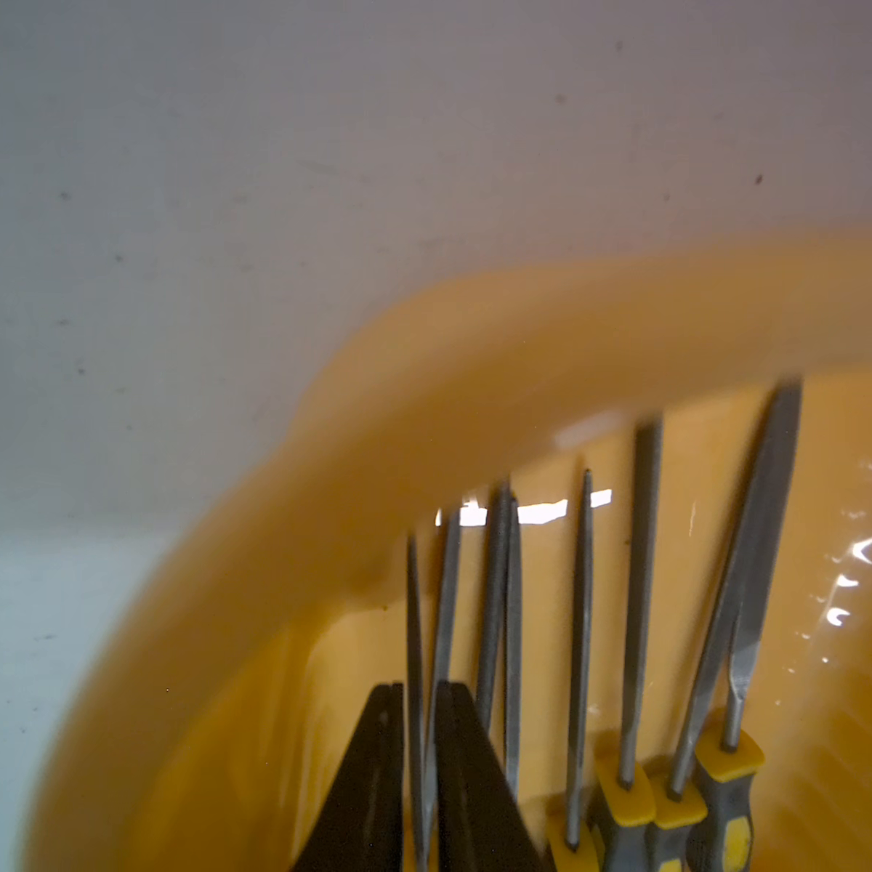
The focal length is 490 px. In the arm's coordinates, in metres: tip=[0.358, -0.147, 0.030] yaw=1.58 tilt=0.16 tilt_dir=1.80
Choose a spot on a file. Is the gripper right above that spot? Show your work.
File: pixel (417, 606)
Spot straight below the gripper: (412, 628)
Gap right in the picture ~ 0.001 m
Gap up in the picture ~ 0.006 m
Picture right, in the arm's axes = (cos(yaw), sin(yaw)) = (cos(1.58), sin(1.58)) = (-0.009, 1.000)
Picture up, in the arm's axes = (-sin(yaw), cos(yaw)) = (-1.000, -0.009)
Move = gap right * picture right + gap up * picture up = 0.001 * (-0.009, 1.000) + 0.006 * (-1.000, -0.009) = (-0.006, 0.001) m
Target = tip + move = (0.358, -0.147) + (-0.006, 0.001) = (0.352, -0.146) m
Distance to move = sqrt((-0.006)**2 + 0.001**2) = 0.006 m
Lined up (within 0.02 m)? 0.006 < 0.02, so yes
